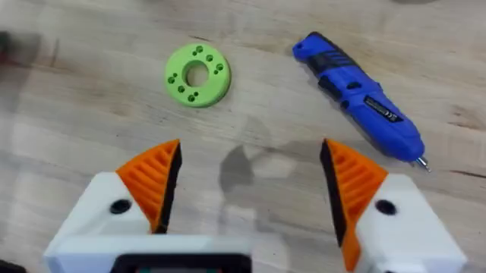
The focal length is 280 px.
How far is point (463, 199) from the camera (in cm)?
35.6
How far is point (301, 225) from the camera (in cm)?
37.0
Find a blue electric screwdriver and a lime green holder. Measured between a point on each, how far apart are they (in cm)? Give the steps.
Blue electric screwdriver: at (350, 86), depth ~ 33.6 cm
Lime green holder: at (196, 54), depth ~ 38.4 cm
Difference across the image ~ 20.2 cm
Depth difference = 38.4 - 33.6 = 4.8 cm
Distance = sqrt(difference across the image**2 + depth difference**2) = sqrt(20.2**2 + 4.8**2) = 20.8 cm
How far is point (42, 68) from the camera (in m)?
0.418
